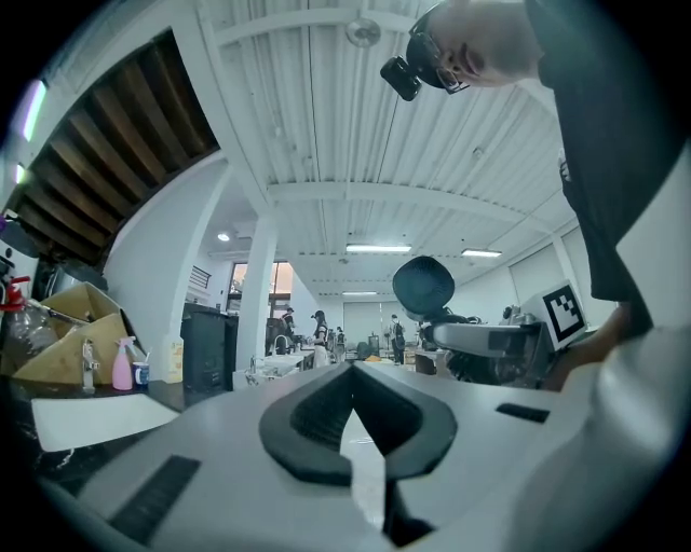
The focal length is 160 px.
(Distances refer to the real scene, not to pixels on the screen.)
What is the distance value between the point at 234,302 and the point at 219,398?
284.51 inches

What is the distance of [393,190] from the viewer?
1899 millimetres

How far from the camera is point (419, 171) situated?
5.548ft

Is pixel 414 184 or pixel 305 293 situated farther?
pixel 305 293

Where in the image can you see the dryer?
(423, 286)

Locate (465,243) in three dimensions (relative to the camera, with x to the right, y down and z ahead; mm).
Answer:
(2707, -805, 3188)

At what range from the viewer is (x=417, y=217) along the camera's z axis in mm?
2489

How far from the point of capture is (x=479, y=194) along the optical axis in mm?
1891

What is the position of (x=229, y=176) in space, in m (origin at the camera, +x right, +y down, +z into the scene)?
(-1.154, -1.006, 1.237)

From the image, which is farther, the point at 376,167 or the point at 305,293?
the point at 305,293

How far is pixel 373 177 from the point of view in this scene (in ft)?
5.928

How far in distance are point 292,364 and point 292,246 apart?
2.224 meters

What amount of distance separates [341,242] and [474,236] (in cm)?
287.1

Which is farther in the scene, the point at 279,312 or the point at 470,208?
the point at 279,312

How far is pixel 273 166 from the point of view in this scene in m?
1.574

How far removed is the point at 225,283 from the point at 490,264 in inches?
362.49

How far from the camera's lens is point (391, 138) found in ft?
4.327

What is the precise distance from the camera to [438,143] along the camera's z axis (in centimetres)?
130.5
